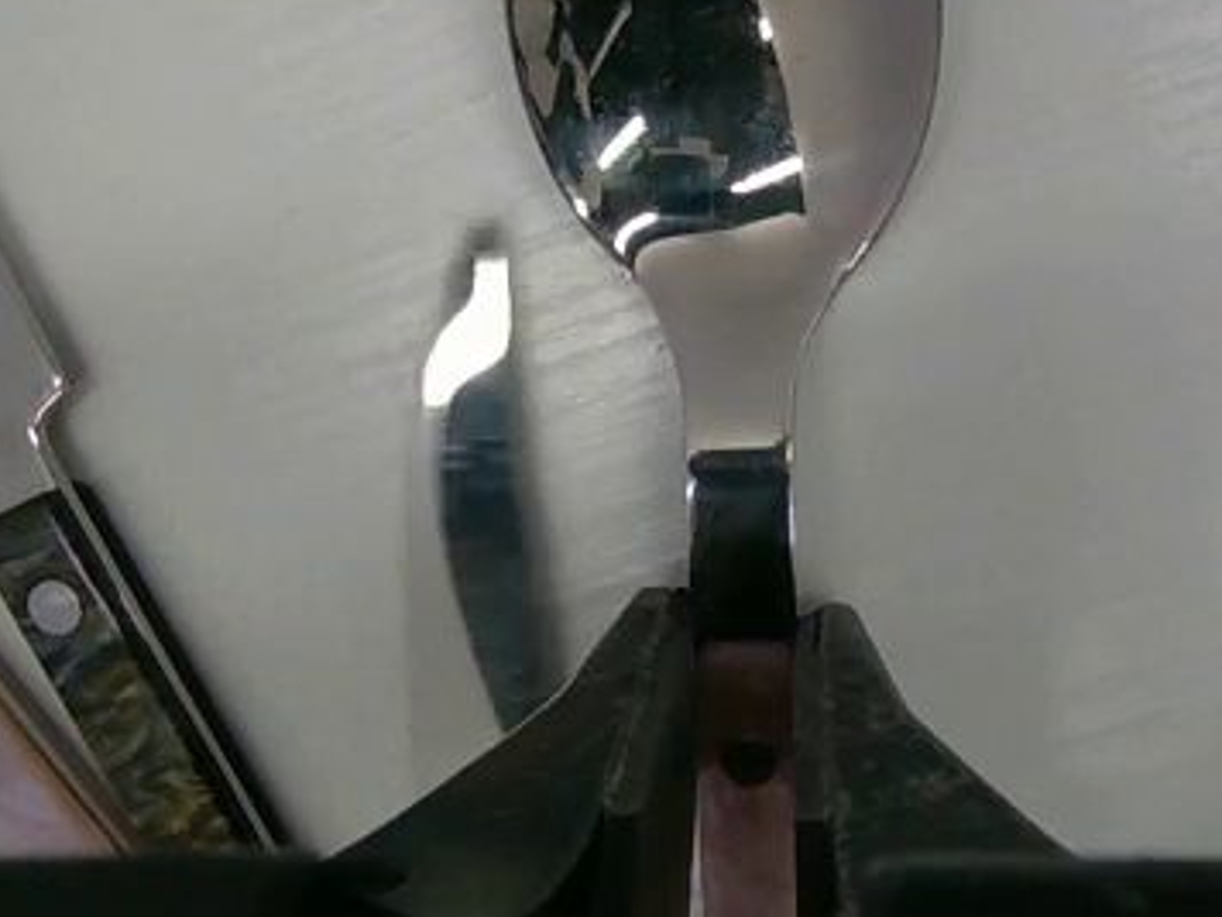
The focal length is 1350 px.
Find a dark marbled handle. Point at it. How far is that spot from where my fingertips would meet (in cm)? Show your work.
Where the fingertips would meet: at (753, 616), depth ≈ 14.9 cm
Dark marbled handle: at (53, 554), depth ≈ 14.7 cm
Ahead = object depth − fingertip depth = 14.7 − 14.9 = -0.2 cm
Right of the fingertips ≈ -7.7 cm
Down from the fingertips ≈ -0.7 cm
Straight-line distance = √(ahead² + right² + down²) = √((-0.2)² + (-7.7)² + (-0.7)²) = 7.7 cm
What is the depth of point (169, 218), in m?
0.145
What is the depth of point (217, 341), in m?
0.148
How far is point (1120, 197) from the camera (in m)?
0.139
